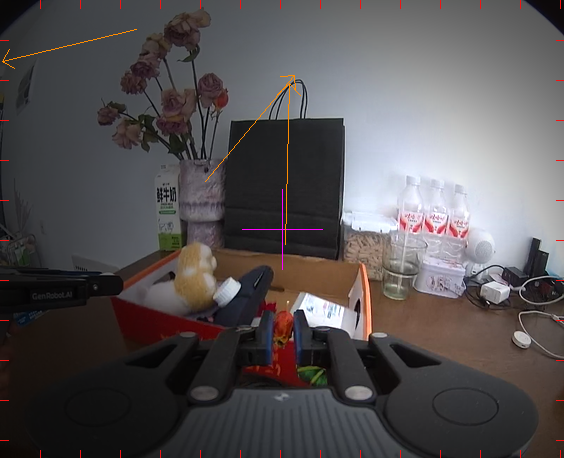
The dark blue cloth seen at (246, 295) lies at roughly 32cm from the camera.
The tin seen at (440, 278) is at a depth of 46cm.
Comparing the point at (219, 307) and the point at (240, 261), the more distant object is the point at (240, 261).
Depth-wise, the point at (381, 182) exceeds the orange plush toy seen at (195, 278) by 24cm.
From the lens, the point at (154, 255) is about 64cm away.
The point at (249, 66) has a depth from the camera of 55cm.
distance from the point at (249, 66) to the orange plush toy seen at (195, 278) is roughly 57cm
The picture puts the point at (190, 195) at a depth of 57cm.
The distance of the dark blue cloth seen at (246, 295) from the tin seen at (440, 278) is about 39cm.
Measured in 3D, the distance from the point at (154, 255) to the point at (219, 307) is 40cm.
